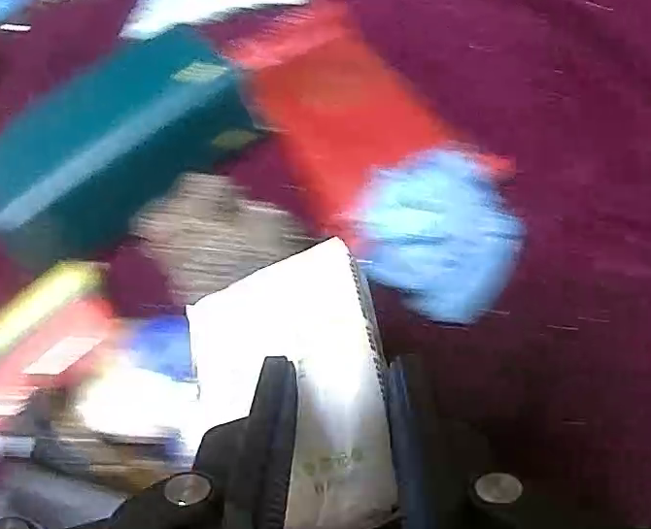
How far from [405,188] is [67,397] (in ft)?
0.51

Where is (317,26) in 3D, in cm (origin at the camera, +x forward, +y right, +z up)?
(34.0, -0.6, 14.3)

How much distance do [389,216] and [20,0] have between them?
514 millimetres

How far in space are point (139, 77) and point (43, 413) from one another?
0.574ft

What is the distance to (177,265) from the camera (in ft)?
0.75

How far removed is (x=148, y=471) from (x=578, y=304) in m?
0.17

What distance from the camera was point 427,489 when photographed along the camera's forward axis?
0.08 meters

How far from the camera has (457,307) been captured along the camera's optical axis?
0.23 meters

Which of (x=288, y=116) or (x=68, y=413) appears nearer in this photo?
(x=68, y=413)

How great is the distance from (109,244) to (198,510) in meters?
0.24

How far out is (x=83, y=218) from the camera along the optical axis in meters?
0.28

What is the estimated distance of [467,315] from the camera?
227 millimetres

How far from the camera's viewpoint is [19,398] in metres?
0.22

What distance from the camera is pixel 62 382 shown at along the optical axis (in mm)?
216

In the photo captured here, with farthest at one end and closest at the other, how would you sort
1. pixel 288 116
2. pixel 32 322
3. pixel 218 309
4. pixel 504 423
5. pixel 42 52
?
1. pixel 42 52
2. pixel 288 116
3. pixel 32 322
4. pixel 504 423
5. pixel 218 309

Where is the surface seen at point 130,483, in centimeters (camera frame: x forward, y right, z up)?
(18.5, -6.6, -7.5)

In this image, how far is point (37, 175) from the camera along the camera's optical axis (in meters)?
0.26

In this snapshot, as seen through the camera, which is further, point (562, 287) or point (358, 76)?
point (358, 76)

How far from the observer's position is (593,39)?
306 mm

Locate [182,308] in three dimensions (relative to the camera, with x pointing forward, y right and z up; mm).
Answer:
(262, -64, -20)

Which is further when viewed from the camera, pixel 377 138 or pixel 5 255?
pixel 5 255

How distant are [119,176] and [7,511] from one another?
0.17m

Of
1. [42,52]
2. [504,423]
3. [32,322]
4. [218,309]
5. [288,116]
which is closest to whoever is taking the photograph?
[218,309]
